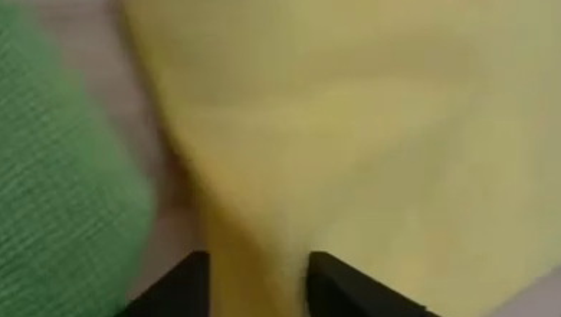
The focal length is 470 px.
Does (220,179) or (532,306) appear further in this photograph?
(532,306)

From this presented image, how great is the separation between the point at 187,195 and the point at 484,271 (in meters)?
0.128

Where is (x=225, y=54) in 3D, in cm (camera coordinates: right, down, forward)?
(-1.4, -2.5, 11.4)

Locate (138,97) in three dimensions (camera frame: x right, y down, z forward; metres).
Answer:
(-0.034, -0.014, 0.108)

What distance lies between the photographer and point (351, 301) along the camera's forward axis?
0.080m

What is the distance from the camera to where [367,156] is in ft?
0.474

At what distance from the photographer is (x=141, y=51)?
0.352ft

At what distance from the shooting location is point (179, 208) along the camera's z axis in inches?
4.52

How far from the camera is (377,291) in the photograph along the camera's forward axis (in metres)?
0.084

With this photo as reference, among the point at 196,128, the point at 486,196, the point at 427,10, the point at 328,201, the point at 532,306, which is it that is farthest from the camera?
the point at 532,306

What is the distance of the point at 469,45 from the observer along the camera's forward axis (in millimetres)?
171

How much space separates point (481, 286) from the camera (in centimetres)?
18.7

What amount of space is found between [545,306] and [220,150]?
0.185 meters

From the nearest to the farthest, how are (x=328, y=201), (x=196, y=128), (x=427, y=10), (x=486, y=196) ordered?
(x=196, y=128) < (x=328, y=201) < (x=427, y=10) < (x=486, y=196)

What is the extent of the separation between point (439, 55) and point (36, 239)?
0.441 ft

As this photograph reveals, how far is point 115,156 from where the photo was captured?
0.093 metres

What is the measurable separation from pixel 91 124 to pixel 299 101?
0.189 ft

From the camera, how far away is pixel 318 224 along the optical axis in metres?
0.130

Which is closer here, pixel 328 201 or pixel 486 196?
pixel 328 201

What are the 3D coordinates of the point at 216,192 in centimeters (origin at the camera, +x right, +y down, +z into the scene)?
(-1.6, 0.8, 11.1)

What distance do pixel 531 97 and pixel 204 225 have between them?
5.77 inches

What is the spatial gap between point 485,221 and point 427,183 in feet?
0.123

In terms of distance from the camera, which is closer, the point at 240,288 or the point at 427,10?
the point at 240,288
